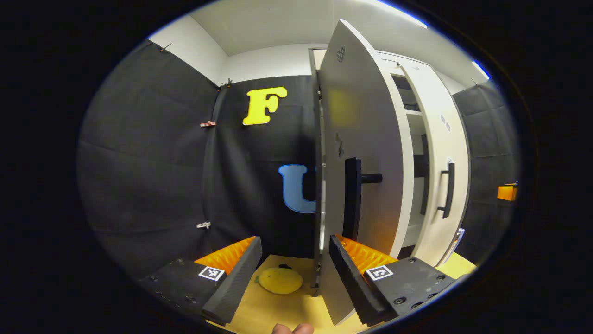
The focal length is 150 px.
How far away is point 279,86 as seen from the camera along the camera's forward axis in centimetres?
89.8

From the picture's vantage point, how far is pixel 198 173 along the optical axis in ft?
2.460

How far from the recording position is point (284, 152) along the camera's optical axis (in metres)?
0.862

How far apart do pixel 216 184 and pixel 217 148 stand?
26.4 cm

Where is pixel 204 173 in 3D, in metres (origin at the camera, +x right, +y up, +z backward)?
(-0.568, -0.034, -0.804)

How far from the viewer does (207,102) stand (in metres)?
0.807

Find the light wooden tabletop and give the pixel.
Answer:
(278, 311)

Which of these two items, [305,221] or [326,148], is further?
[305,221]

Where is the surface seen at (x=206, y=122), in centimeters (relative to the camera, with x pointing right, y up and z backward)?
(-60.0, 35.9, -83.2)

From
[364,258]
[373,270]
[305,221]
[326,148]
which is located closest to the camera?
[373,270]

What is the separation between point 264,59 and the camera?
103.1 centimetres

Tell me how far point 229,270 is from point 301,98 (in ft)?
3.287

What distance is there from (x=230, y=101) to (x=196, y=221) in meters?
0.954

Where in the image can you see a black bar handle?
[352, 197]

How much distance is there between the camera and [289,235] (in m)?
0.845

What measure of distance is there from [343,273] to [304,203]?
77.3 cm

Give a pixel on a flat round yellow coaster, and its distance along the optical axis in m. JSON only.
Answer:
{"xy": [279, 280], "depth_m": 0.477}

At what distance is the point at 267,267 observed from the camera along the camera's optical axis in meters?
0.691

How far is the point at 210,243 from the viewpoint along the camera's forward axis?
0.727 meters
